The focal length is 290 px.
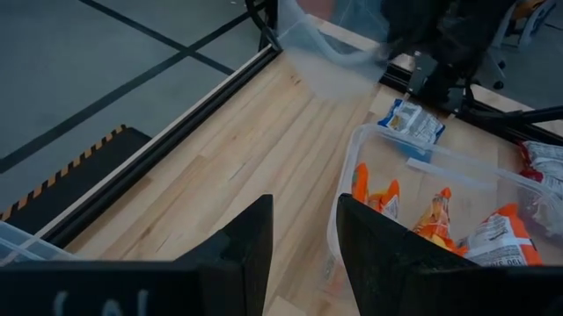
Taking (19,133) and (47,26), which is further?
(47,26)

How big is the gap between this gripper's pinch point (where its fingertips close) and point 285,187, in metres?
0.345

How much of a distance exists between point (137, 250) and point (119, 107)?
59.54 inches

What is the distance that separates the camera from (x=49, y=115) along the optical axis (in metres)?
1.477

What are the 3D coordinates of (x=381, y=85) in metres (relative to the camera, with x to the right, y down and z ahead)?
(0.237, -0.182, 0.687)

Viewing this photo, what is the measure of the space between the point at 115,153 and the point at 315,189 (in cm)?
124.6

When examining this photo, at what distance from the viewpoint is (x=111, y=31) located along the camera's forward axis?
2.019 meters

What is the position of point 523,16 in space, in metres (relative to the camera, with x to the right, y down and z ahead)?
(1.997, -1.203, 2.343)

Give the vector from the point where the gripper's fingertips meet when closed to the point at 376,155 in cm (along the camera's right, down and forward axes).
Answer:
(11.7, -2.6, 28.1)

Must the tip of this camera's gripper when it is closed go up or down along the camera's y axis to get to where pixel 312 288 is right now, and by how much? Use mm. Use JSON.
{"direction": "down", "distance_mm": 146}

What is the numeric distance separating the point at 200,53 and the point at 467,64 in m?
1.877

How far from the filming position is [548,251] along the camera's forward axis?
1.063 ft

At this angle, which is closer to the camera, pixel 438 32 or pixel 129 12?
pixel 438 32

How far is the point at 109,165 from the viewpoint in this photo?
1312mm

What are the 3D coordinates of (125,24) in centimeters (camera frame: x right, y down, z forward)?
(-118.0, -102.2, 210.4)

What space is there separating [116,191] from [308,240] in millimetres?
274

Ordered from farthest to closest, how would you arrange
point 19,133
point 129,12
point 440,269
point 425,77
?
point 129,12
point 19,133
point 425,77
point 440,269

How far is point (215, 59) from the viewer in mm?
2043

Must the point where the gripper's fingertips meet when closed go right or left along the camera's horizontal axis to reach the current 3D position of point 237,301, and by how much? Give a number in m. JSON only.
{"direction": "left", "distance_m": 0.019}

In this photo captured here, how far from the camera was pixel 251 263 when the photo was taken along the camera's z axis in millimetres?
65

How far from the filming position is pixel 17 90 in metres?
1.539

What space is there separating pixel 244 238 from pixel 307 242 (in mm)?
350

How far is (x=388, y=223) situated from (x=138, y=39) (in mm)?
2389

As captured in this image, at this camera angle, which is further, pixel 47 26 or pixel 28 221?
pixel 47 26

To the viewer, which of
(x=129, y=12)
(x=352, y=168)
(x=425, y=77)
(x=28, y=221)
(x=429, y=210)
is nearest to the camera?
(x=352, y=168)

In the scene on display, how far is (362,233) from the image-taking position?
80 mm

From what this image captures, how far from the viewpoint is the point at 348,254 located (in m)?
0.092
